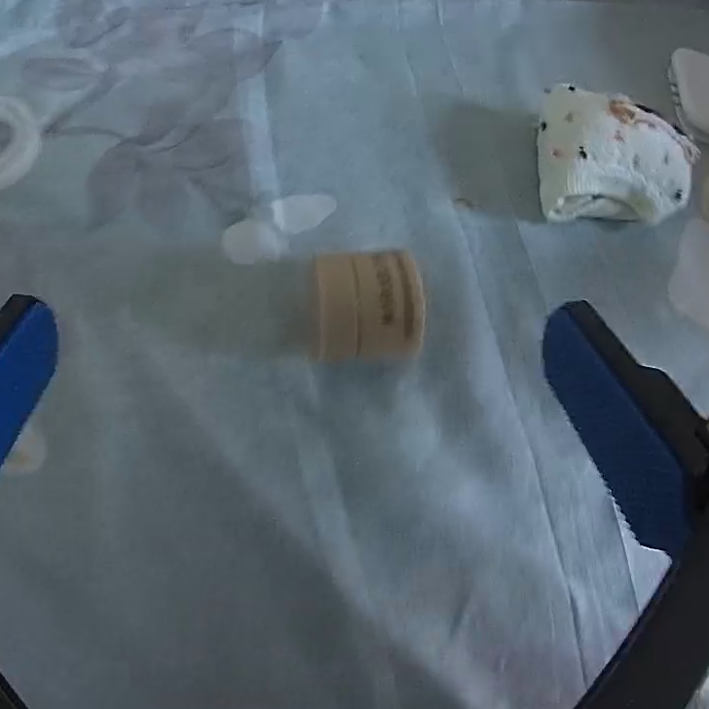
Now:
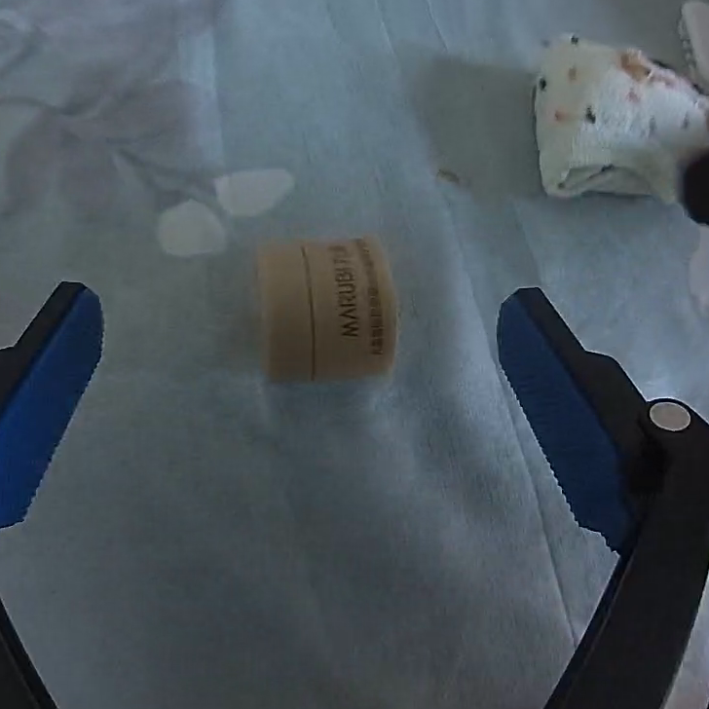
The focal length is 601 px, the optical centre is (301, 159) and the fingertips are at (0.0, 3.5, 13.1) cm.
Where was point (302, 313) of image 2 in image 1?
[351, 310]
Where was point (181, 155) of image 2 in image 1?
[242, 181]
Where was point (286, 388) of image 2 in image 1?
[332, 371]
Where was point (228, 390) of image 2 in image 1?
[284, 371]
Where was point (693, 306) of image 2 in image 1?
[671, 313]
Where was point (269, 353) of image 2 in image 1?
[324, 340]
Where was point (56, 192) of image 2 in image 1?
[133, 209]
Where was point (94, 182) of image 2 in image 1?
[167, 202]
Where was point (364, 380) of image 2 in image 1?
[394, 365]
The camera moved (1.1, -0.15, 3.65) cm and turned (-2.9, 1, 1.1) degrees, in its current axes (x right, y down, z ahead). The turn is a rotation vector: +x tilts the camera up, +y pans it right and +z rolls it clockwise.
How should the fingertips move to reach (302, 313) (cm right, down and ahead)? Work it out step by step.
Same point in image 1: (351, 310)
Lens distortion: small
With the camera's turn undone = (351, 310) rotated by (2.9, -1, -1.1) degrees = (343, 277)
Parallax in x = 343 - 302 = 41 px
Pixels from centre = 343 - 301 = 42 px
Depth = (focal length × move right - pixels from centre × move ahead) / parallax = (601 × 1.1 - 42 × 3.65) / 41 = (661.1 - 153.3) / 41 = 507.8 / 41 = 12.4 cm
Right of the camera = (x - centre x) × depth / focal length = (302 - 301) × 12.4 / 601 = 0.0 cm
Down from the camera = (y - centre y) × depth / focal length = (313 - 159) × 12.4 / 601 = 3.2 cm
From the fingertips = (right, down, depth) - fingertips = (0.0, 3.2, 12.4) - (0.0, 3.5, 13.1) = (0.0, -0.3, -0.7) cm
If I closed now, would that point be between the fingertips? yes
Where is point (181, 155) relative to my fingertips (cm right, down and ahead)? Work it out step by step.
Same point in image 1: (242, 181)
Lens distortion: small
With the camera's turn undone = (242, 181) rotated by (2.9, -1, -1.1) degrees = (232, 152)
Parallax in x = 232 - 181 = 51 px
Pixels from centre = 232 - 301 = -69 px
Depth = (focal length × move right - pixels from centre × move ahead) / parallax = (601 × 1.1 - (-69) × 3.65) / 51 = (661.1 - (-251.85)) / 51 = 912.95 / 51 = 17.9 cm
Right of the camera = (x - centre x) × depth / focal length = (181 - 301) × 17.9 / 601 = -3.6 cm
Down from the camera = (y - centre y) × depth / focal length = (155 - 159) × 17.9 / 601 = -0.1 cm
From the fingertips = (right, down, depth) - fingertips = (-3.6, -0.1, 17.9) - (0.0, 3.5, 13.1) = (-3.6, -3.6, 4.8) cm
If I closed now, would that point be between the fingertips? no
